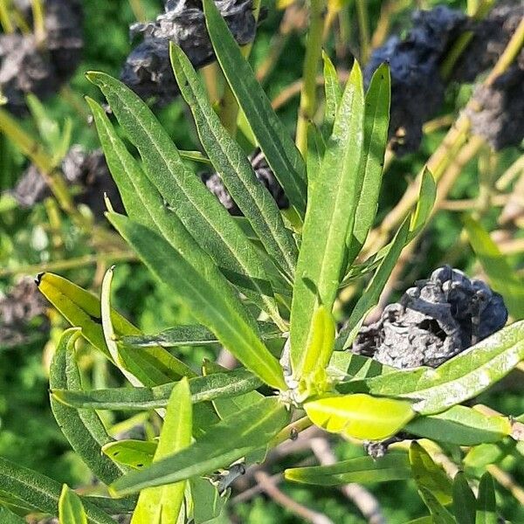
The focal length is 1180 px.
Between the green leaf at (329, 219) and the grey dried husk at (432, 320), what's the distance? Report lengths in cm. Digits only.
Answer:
5
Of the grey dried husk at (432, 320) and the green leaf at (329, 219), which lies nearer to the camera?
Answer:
green leaf
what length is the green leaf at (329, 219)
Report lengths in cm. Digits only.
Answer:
6
